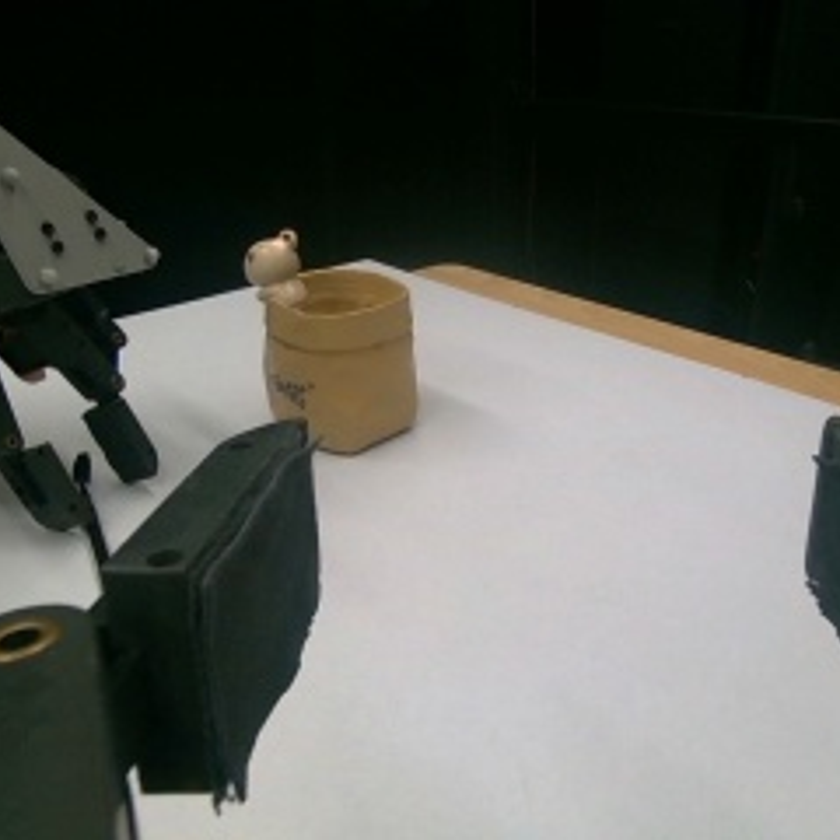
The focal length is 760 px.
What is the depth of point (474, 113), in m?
1.422
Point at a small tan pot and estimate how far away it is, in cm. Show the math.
Position in the image: (341, 341)
Edges: (264, 362), (411, 362)
Size in the image = 411 − 264 = 147 px
Physical size ≈ 7.6 cm
Distance = focal length × physical size ÷ size in the image = 760 × 7.6 ÷ 147 = 39.3 cm
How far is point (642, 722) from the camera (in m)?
0.240
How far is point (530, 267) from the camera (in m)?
1.659
